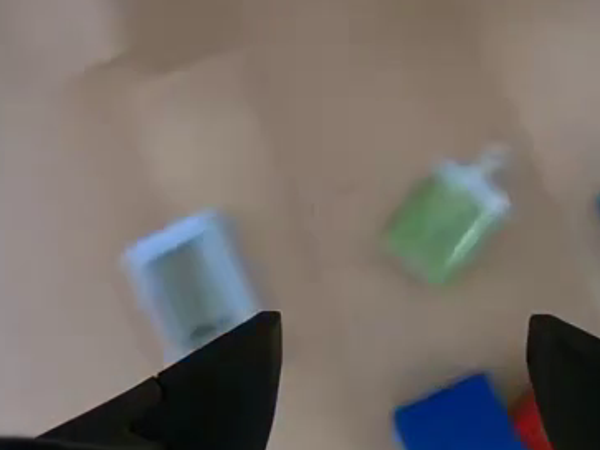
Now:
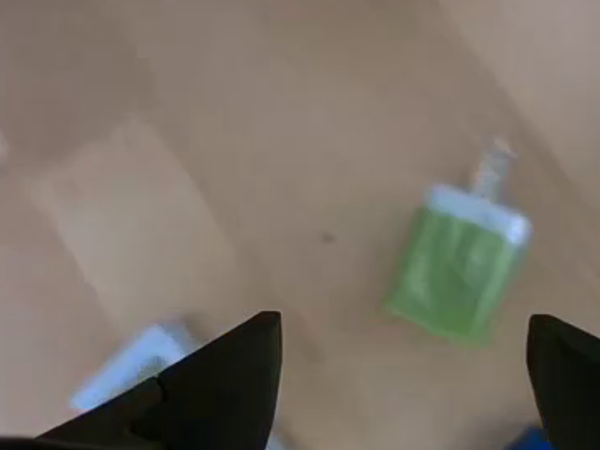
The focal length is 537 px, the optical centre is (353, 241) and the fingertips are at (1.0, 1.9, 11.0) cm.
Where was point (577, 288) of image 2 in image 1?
[533, 271]
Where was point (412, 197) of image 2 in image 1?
[424, 170]
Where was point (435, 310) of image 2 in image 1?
[420, 256]
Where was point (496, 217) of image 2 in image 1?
[484, 190]
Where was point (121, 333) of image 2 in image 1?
[166, 218]
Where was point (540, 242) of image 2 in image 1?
[513, 229]
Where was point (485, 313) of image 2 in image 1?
[455, 265]
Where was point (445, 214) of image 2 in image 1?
[446, 178]
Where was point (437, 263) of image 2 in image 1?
[431, 214]
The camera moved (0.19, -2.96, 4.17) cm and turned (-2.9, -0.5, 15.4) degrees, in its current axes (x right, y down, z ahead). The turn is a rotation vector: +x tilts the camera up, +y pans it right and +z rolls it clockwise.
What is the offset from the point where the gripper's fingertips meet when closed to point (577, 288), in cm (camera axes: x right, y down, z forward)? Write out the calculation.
Same point in image 1: (533, 271)
Lens distortion: small
With the camera's turn undone = (533, 271) rotated by (2.9, 0.5, -15.4) degrees = (536, 195)
Disparity in y = 195 − 288 = -93 px
Pixels from centre = 195 − 241 = -46 px
Depth = (focal length × move down − pixels from centre × move ahead) / disparity = (537 × (-2.96) − (-46) × 4.17) / (-93) = (-1589.52 − (-191.82)) / (-93) = -1397.7 / (-93) = 15.0 cm
Right of the camera = (x − centre x) × depth / focal length = (577 − 353) × 15.0 / 537 = 6.3 cm
Down from the camera = (y − centre y) × depth / focal length = (288 − 241) × 15.0 / 537 = 1.3 cm
From the fingertips = (right, down, depth) − fingertips = (6.3, 1.3, 15.0) − (1.0, 1.9, 11.0) = (5.3, -0.6, 4.0) cm
If I closed now, would that point be between the fingertips? no
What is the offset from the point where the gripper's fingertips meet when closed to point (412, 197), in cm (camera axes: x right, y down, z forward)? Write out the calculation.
Same point in image 1: (424, 170)
Lens distortion: small
With the camera's turn undone = (424, 170) rotated by (2.9, 0.5, -15.4) degrees = (404, 125)
Disparity in y = 125 − 197 = -72 px
Pixels from centre = 125 − 241 = -116 px
Depth = (focal length × move down − pixels from centre × move ahead) / disparity = (537 × (-2.96) − (-116) × 4.17) / (-72) = (-1589.52 − (-483.72)) / (-72) = -1105.8 / (-72) = 15.4 cm
Right of the camera = (x − centre x) × depth / focal length = (412 − 353) × 15.4 / 537 = 1.7 cm
Down from the camera = (y − centre y) × depth / focal length = (197 − 241) × 15.4 / 537 = -1.3 cm
From the fingertips = (right, down, depth) − fingertips = (1.7, -1.3, 15.4) − (1.0, 1.9, 11.0) = (0.7, -3.2, 4.4) cm
If I closed now, would that point be between the fingertips? no
